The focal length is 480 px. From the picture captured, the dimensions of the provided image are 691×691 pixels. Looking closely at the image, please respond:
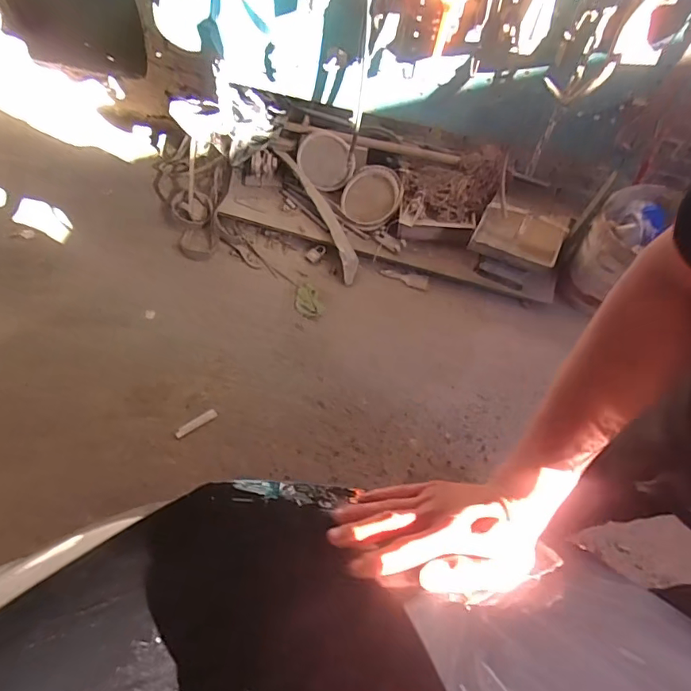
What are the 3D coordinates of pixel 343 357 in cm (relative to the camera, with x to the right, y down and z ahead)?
(-1.1, 3.6, 160.6)

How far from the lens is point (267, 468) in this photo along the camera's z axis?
1.404 m

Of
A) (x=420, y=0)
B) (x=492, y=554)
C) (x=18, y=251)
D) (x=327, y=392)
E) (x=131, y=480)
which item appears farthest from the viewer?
(x=18, y=251)

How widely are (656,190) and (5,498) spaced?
2.133m

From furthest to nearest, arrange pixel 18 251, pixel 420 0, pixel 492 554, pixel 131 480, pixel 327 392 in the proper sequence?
1. pixel 18 251
2. pixel 327 392
3. pixel 131 480
4. pixel 420 0
5. pixel 492 554

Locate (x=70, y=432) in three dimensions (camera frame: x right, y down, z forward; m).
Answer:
(-0.835, 0.262, 1.420)

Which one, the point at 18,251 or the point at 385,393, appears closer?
the point at 385,393

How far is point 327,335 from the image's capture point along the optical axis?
163.2cm

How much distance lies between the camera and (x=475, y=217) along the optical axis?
171.3 cm

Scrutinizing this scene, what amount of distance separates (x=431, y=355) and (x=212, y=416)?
741 millimetres

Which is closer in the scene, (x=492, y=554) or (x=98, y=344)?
(x=492, y=554)

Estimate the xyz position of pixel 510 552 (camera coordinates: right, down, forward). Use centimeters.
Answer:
(14.2, 17.8, 43.5)

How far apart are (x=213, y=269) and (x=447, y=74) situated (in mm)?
975

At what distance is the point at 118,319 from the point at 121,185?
2.129 feet

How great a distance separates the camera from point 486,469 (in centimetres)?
142.9

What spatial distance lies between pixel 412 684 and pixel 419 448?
1089 mm

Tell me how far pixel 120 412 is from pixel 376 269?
983mm

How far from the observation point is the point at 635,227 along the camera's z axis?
1.488 meters

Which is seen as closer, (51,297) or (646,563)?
(646,563)

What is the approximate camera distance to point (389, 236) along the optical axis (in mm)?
1718

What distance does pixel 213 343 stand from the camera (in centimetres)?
156.1

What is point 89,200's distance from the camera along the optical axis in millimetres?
1846

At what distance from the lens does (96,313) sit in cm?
162.8
